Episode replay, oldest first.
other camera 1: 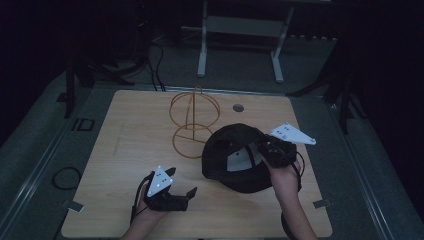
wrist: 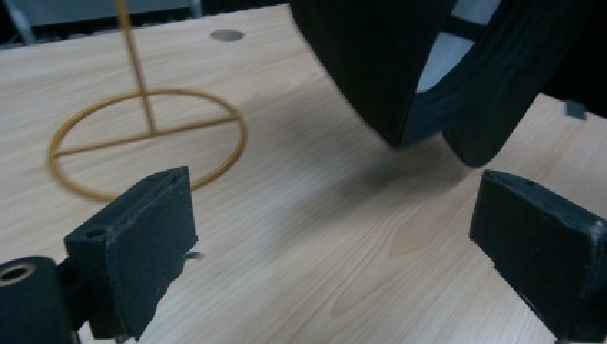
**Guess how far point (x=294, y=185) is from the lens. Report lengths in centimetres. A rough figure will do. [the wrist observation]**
25 cm.

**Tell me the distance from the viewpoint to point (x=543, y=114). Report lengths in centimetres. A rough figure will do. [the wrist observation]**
38 cm.

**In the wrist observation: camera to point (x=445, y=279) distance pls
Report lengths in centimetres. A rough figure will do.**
20 cm.

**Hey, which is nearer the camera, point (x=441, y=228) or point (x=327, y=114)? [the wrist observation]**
Point (x=441, y=228).

